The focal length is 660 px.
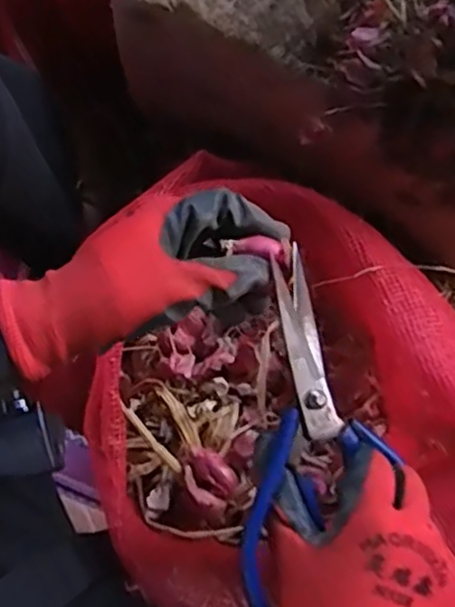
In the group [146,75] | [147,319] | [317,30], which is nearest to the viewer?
[147,319]

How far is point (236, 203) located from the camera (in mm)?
377

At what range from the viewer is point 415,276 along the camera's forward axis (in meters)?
0.49

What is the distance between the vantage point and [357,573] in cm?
32.9

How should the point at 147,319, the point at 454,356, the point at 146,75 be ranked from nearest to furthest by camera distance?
the point at 147,319 < the point at 454,356 < the point at 146,75

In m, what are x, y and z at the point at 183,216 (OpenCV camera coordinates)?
(-0.025, -0.049, 0.361)

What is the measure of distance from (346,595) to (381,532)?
0.03m

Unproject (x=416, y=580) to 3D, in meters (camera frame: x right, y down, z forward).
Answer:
(0.090, 0.131, 0.335)

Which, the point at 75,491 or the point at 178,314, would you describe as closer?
the point at 178,314

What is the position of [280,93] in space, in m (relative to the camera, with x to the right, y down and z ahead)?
(0.048, -0.194, 0.588)

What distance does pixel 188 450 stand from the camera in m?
0.49

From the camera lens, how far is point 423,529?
352 mm

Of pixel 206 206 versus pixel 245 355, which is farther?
pixel 245 355

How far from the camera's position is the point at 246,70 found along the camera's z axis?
58.8cm

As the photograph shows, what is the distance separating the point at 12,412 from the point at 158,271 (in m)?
0.10

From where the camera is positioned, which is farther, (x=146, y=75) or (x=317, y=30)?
(x=146, y=75)

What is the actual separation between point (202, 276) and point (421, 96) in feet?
0.80

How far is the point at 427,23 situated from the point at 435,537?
31.5 cm

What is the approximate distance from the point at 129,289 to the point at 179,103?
0.46 meters

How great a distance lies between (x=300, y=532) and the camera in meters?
0.35

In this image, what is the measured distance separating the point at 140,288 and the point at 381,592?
7.29 inches

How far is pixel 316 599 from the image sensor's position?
33.2cm

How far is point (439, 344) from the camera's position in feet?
1.52
